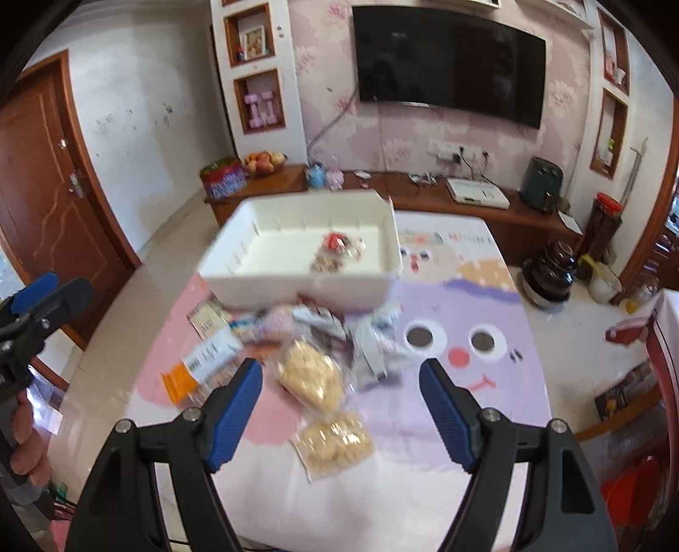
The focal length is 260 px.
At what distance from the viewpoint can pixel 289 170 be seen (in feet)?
4.392

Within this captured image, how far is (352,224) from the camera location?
0.545m

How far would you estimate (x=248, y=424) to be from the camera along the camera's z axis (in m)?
0.289

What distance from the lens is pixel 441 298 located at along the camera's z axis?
0.405m

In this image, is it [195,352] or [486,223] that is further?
[486,223]

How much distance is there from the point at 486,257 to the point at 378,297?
27.2 cm

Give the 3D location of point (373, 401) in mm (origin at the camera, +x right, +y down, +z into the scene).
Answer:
(41, 136, 302)

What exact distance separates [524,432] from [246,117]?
5.654 feet

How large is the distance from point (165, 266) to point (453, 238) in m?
1.943

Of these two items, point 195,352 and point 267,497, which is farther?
point 195,352

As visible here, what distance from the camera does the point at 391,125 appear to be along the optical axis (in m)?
1.244

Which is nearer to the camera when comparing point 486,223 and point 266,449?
point 266,449

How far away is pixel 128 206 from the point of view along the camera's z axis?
1508 millimetres

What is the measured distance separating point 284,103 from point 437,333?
1431mm

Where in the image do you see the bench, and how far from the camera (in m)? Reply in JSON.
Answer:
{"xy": [488, 265], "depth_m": 0.447}

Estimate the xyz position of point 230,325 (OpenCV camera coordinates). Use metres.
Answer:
(-0.171, 0.052, 0.378)

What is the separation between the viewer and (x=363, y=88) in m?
1.063

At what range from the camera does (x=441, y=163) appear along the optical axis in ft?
4.414
